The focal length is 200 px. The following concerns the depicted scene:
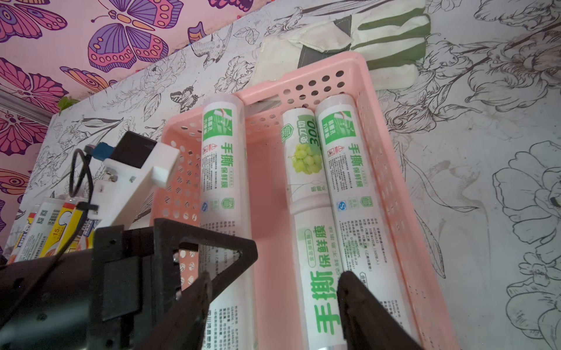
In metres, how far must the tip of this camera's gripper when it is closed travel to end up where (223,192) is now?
0.10

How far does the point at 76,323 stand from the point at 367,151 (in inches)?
9.61

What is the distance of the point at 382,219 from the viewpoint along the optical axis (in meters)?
0.18

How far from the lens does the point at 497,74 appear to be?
21.9cm

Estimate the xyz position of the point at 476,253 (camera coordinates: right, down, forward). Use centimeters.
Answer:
(18.5, 7.0, 18.1)

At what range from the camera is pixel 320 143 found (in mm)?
226

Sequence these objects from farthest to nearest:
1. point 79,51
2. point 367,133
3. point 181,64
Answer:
point 79,51, point 181,64, point 367,133

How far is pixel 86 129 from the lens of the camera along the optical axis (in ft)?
1.67

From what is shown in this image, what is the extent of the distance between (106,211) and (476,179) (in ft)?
1.09

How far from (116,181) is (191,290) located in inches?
4.97

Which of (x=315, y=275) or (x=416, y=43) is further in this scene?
(x=416, y=43)

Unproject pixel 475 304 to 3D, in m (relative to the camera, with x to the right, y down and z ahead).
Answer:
(0.175, 0.108, 0.171)

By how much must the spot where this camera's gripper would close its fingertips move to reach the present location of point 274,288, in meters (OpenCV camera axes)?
(-0.002, 0.076, 0.133)

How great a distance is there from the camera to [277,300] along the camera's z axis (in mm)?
223

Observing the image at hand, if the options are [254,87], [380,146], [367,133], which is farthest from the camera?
[254,87]

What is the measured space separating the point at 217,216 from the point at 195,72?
360 mm

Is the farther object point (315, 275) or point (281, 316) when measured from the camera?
point (281, 316)

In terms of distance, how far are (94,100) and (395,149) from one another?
28.68 inches

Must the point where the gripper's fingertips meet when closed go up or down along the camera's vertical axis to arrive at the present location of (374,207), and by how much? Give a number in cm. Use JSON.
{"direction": "up", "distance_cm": 2.0}

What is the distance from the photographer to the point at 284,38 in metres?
0.34

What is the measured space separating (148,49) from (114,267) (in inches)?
22.18

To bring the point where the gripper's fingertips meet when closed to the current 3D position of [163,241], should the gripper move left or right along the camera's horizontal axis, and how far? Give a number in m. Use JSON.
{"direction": "left", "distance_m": 0.068}

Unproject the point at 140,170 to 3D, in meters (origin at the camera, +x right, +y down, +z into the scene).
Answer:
(-0.110, -0.001, 0.160)

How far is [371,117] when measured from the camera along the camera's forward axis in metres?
0.18

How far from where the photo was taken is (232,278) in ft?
0.47

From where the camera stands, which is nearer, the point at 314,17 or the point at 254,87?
the point at 254,87

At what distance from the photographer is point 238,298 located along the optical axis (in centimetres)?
15.5
